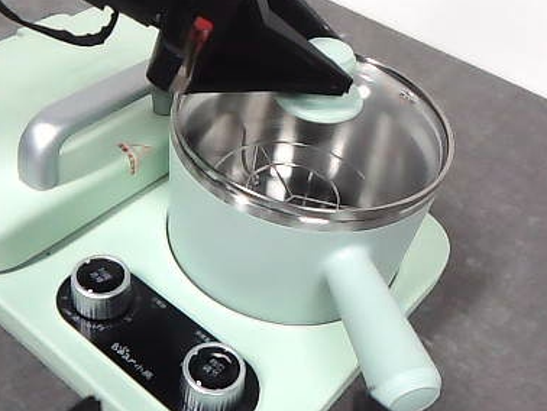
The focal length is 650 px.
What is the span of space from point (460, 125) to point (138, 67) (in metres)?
0.351

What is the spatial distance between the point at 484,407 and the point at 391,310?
0.152 meters

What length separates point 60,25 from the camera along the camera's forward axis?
1.688 feet

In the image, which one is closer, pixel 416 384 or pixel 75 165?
pixel 416 384

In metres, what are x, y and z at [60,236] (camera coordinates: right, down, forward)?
(-0.128, 0.018, 0.383)

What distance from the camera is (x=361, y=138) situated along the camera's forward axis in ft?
1.302

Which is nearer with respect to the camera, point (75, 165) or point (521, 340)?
point (75, 165)

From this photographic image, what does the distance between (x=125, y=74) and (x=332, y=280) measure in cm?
18.4

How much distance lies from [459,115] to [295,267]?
381mm

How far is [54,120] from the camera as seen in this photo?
36.4cm

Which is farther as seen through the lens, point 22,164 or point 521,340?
point 521,340

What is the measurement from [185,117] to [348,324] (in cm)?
14.8

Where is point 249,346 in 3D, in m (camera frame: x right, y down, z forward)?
(-0.013, 0.078, 0.356)

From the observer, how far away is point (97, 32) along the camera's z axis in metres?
0.484

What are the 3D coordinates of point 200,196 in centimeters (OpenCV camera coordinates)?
(-3.8, -0.5, 33.6)

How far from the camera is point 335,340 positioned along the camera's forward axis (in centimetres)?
36.8

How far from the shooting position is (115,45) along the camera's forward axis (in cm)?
49.6

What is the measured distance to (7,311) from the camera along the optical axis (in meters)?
0.349

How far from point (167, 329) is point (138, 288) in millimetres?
33

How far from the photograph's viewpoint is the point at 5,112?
1.375ft

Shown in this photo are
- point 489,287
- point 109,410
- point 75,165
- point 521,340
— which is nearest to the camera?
point 109,410

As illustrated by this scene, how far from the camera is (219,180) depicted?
1.056 ft

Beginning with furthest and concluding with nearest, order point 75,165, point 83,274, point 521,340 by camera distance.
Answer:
point 521,340, point 75,165, point 83,274
